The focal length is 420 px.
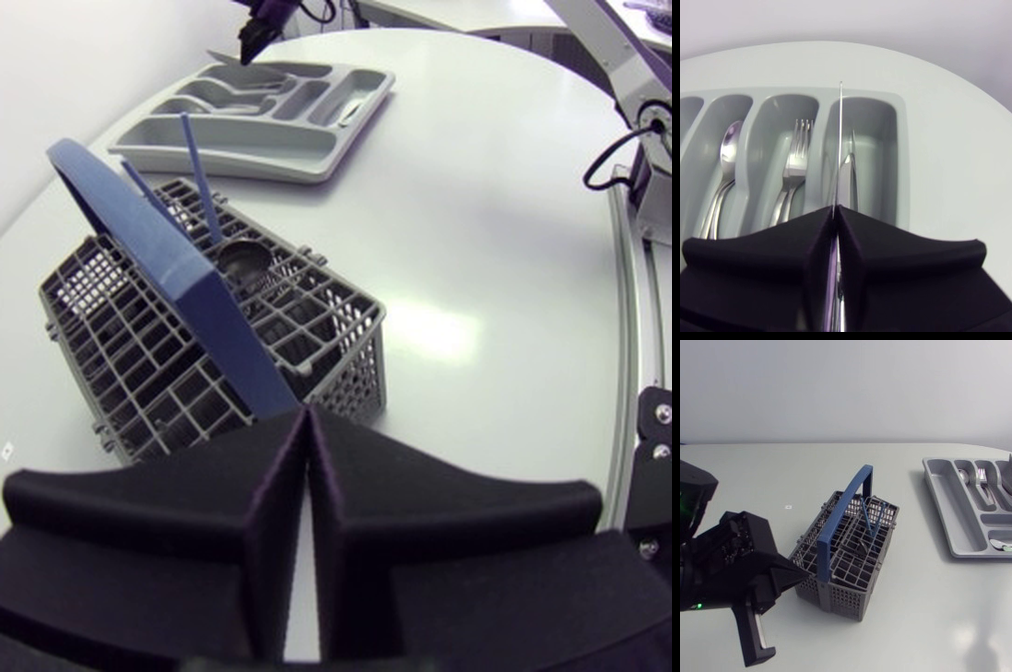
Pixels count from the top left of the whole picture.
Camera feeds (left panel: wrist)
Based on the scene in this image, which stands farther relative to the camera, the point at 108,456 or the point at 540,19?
the point at 540,19

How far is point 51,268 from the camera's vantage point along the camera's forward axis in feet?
1.543

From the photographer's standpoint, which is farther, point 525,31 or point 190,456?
point 525,31

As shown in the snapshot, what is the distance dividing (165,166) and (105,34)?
1.508 ft

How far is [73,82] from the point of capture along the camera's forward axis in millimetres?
597

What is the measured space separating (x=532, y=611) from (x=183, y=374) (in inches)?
7.64

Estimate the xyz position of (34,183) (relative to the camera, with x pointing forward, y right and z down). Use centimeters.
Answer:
(60.3, -56.1, -27.5)

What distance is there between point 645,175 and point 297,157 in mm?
403

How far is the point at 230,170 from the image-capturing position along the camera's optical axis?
48.0 cm

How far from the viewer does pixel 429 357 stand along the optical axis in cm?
32.4

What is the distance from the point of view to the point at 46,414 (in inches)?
13.63

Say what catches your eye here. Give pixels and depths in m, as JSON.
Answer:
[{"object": "basket", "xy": [139, 374], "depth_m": 0.208}]

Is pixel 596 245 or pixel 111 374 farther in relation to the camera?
pixel 596 245

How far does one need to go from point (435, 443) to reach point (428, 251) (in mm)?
182

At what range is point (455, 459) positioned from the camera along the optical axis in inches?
10.97

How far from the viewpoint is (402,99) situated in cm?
55.4

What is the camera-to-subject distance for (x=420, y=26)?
930 mm

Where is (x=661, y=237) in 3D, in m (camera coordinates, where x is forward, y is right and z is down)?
(0.296, 0.301, -0.082)
